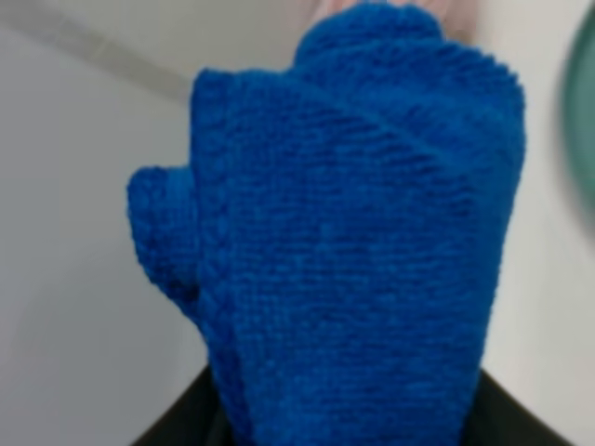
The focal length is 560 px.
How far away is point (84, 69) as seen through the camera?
53.0cm

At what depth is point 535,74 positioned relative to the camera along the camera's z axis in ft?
1.20

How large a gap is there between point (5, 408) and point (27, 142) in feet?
0.71

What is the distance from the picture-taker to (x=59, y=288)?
484 mm

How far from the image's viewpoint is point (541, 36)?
0.37 m

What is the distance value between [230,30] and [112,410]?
1.166ft

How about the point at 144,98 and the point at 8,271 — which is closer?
the point at 8,271

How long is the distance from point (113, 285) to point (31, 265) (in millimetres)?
71

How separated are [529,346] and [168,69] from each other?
0.40 meters

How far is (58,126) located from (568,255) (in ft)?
1.39

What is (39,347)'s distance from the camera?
467mm

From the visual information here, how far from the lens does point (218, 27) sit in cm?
52.3

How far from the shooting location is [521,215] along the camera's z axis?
356 millimetres

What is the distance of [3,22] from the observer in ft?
1.58

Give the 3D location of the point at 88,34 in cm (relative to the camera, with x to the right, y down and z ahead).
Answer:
(-19.5, -17.5, 52.0)

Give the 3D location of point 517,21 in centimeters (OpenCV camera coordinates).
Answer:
(14.2, -13.5, 37.6)

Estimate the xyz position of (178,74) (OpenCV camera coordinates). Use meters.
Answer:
(-0.119, -0.145, 0.542)

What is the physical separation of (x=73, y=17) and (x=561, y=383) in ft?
1.59

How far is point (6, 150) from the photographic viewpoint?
472 millimetres
